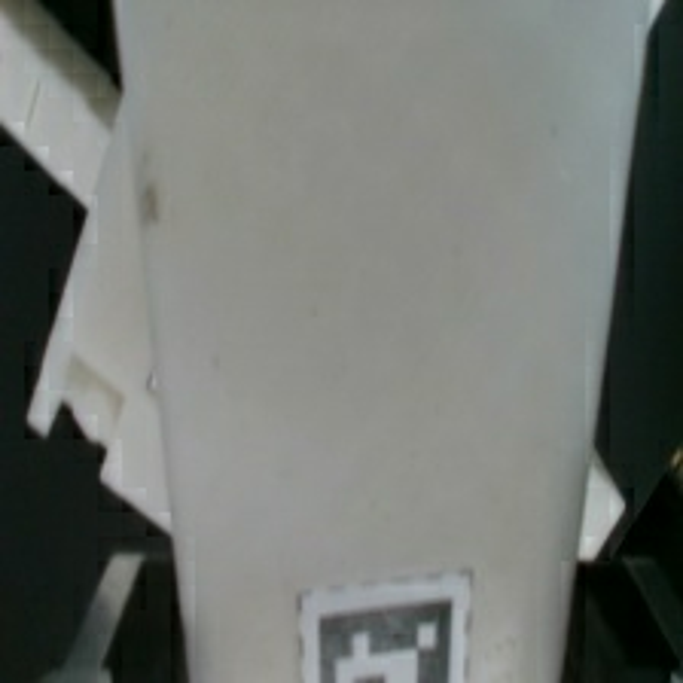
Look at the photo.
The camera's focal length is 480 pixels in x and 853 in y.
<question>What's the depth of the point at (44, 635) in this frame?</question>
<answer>About 27.1 cm</answer>
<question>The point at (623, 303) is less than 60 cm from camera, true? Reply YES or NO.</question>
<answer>YES</answer>
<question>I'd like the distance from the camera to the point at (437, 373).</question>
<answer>About 6.0 cm</answer>
